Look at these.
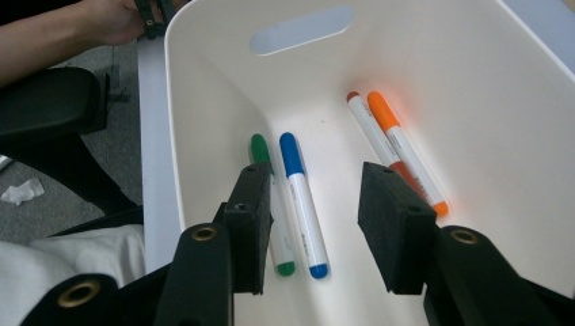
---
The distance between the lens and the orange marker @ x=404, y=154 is 263 millimetres.
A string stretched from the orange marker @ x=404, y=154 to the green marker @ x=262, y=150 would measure 129 millimetres.
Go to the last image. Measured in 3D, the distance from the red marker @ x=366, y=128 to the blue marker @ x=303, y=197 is 96 millimetres.
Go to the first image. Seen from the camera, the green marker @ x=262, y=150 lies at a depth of 277 millimetres.
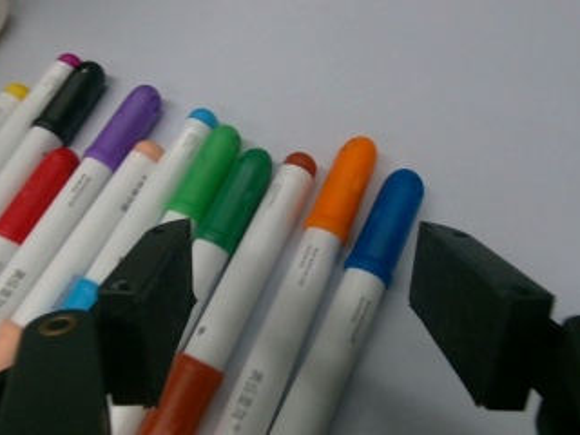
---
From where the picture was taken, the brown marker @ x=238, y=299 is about 139 millimetres away.
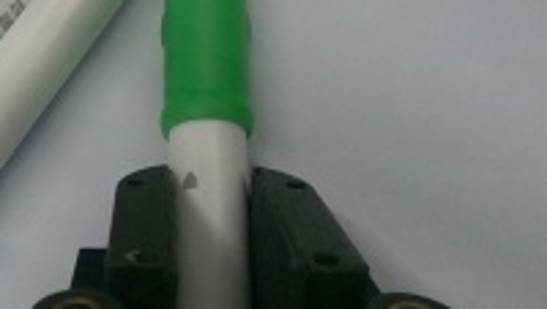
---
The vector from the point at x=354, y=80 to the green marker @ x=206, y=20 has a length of 45 millimetres.
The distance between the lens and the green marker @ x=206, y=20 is 96 millimetres.
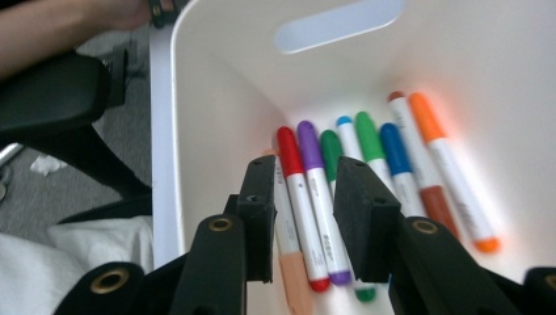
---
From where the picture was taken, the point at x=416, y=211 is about 206 millimetres away.
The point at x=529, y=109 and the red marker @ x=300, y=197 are 152 millimetres apart.
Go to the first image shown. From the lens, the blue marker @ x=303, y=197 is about 255 millimetres away.
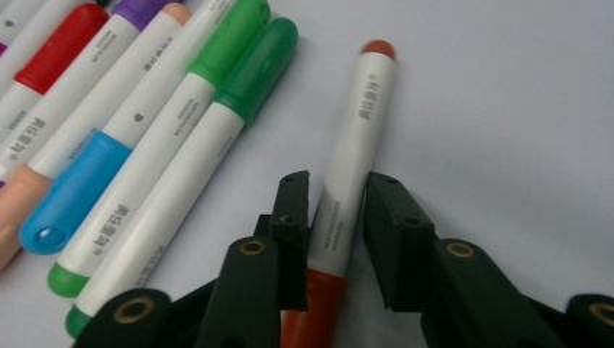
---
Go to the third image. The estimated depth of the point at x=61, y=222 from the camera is 110 millimetres.
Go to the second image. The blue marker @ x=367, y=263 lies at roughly 140 millimetres from the camera.
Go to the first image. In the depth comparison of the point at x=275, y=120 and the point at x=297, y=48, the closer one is the point at x=297, y=48.
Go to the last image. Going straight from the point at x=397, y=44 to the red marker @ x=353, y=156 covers 60 millimetres.
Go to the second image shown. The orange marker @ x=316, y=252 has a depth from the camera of 144 millimetres.
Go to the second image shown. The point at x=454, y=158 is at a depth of 174 millimetres.
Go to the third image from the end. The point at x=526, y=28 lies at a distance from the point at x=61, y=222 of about 107 millimetres.
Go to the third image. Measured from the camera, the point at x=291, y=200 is 87 millimetres away.
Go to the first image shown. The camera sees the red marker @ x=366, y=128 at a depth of 288 millimetres.
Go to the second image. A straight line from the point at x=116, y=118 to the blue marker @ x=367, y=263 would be 128 millimetres long.
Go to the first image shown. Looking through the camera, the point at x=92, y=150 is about 1165 millimetres away.
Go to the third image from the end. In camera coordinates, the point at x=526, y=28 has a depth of 143 millimetres.
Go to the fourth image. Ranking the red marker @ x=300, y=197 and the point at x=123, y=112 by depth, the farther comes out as the point at x=123, y=112.
